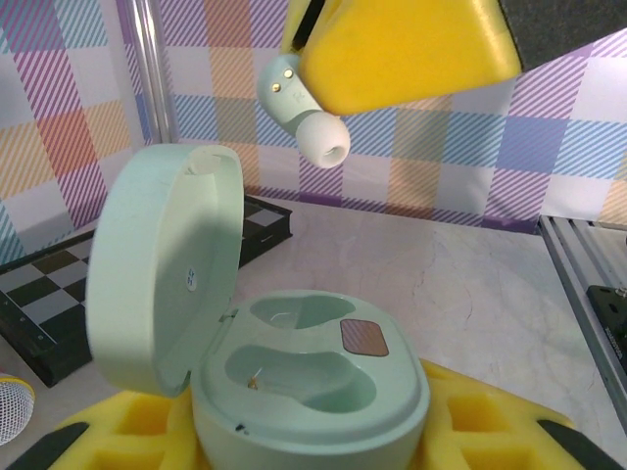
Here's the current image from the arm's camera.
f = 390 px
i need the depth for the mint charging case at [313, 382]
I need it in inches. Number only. 2.6
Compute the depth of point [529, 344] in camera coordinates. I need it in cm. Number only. 39.9
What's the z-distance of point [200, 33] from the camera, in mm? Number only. 698
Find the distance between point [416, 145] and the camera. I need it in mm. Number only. 675
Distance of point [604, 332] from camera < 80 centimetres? Yes
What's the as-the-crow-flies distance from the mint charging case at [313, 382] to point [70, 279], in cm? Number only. 44.9
